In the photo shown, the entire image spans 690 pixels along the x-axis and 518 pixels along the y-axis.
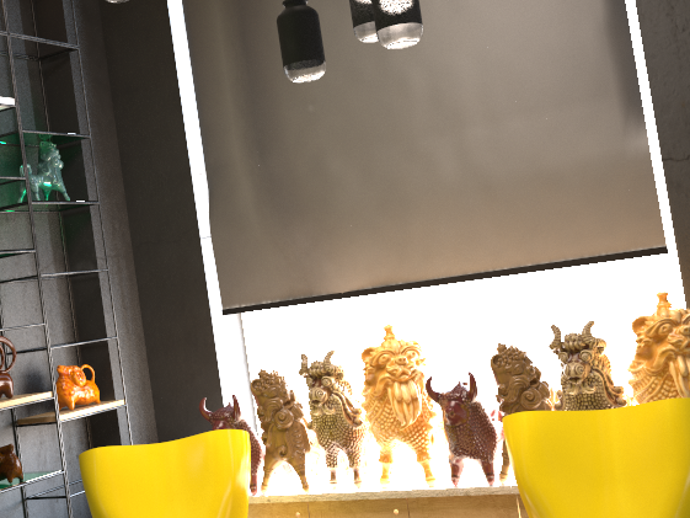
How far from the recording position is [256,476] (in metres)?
4.69

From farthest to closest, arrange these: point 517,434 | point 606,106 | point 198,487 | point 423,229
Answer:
point 423,229 → point 606,106 → point 198,487 → point 517,434

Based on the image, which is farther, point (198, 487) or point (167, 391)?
point (167, 391)

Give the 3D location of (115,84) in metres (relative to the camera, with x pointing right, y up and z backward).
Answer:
(-1.22, 0.93, -5.70)

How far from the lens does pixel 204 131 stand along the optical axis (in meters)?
5.47

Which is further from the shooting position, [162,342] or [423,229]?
[162,342]

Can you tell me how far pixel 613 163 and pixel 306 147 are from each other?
144 cm

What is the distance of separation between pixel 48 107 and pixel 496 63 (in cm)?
232

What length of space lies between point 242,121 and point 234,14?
1.76 feet

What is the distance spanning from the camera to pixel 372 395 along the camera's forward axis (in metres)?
4.32

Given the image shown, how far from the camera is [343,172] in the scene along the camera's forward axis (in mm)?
5101

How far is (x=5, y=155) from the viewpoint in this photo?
5.20m

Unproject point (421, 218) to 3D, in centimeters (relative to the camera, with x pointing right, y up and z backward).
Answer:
(34, 18, -494)

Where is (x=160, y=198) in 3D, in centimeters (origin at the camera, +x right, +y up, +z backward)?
(-96, 31, -559)

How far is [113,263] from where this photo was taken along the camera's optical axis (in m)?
5.53

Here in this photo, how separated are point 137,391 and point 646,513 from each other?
303 centimetres

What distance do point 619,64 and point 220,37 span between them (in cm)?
197

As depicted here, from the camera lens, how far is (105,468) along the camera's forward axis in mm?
4029

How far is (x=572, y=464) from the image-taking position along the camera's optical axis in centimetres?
336

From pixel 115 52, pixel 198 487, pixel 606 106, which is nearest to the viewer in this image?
pixel 198 487

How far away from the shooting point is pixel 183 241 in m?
5.54

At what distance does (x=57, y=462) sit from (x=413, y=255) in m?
1.99

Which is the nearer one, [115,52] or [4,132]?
[4,132]
